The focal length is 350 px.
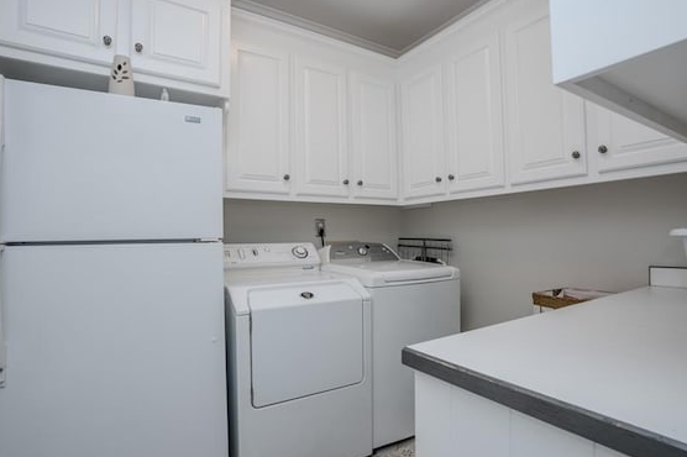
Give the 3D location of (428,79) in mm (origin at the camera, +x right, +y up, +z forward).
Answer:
(531, 934, 2231)

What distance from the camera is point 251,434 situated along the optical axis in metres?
1.49

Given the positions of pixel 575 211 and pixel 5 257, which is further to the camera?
pixel 575 211

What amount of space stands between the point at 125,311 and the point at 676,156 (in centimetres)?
213

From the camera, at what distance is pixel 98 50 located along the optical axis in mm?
1416

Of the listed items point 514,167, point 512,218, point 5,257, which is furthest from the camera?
point 512,218

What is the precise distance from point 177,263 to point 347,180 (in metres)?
1.17

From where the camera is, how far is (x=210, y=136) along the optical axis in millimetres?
1507

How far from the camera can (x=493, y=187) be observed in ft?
6.19

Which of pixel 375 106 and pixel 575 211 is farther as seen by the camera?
pixel 375 106

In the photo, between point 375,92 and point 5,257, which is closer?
point 5,257

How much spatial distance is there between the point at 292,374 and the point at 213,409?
35cm

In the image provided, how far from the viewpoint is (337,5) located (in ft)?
7.15

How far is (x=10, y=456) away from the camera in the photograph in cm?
112

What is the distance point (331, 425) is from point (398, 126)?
188 cm

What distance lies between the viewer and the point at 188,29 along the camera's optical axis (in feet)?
5.28

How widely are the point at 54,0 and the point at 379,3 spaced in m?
1.62

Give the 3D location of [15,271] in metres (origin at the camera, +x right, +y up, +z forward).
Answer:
(-1.09, -0.14, 1.15)

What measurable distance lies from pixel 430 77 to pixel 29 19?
76.1 inches

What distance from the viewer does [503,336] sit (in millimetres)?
820

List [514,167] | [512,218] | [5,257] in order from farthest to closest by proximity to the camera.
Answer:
[512,218], [514,167], [5,257]

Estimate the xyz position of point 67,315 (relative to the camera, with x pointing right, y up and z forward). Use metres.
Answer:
(-0.97, -0.31, 1.21)

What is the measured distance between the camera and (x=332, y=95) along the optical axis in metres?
2.21
